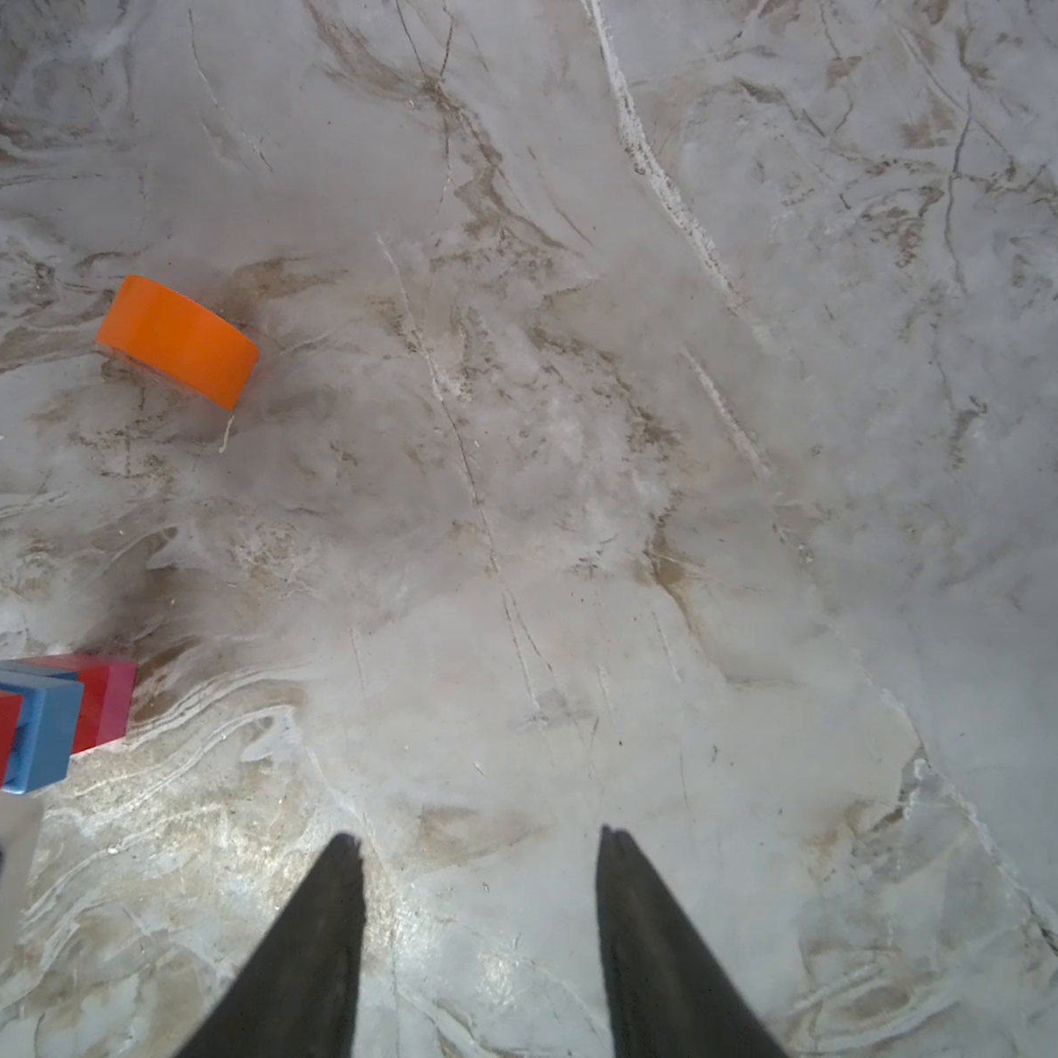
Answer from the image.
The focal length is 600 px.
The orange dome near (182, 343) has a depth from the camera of 10.1 inches.
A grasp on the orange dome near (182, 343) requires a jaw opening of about 1.3 inches.
